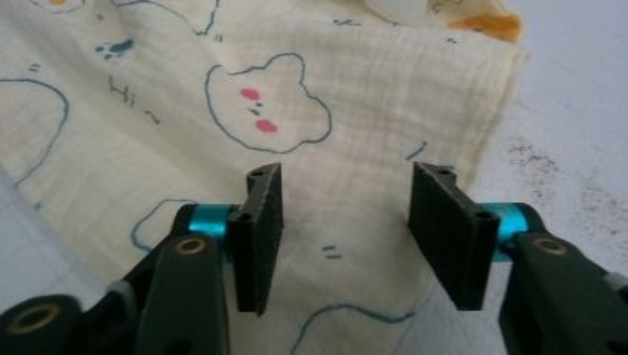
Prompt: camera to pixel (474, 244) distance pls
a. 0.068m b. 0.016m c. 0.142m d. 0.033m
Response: a

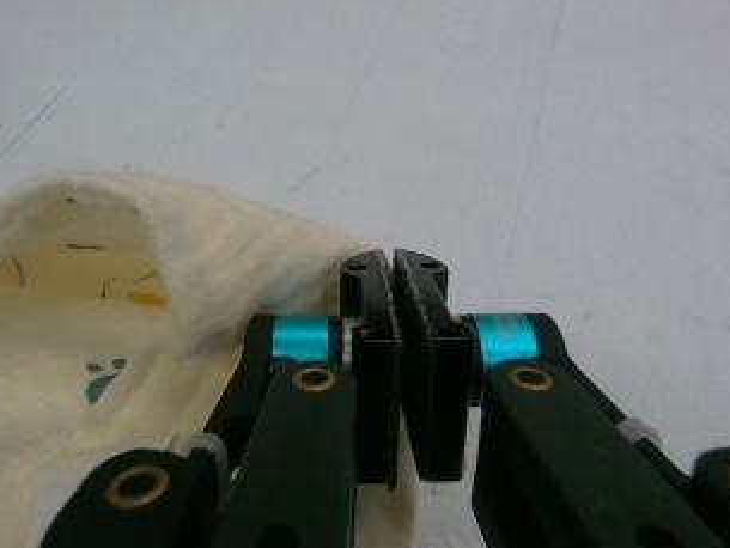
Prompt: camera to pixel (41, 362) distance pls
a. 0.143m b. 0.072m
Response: a

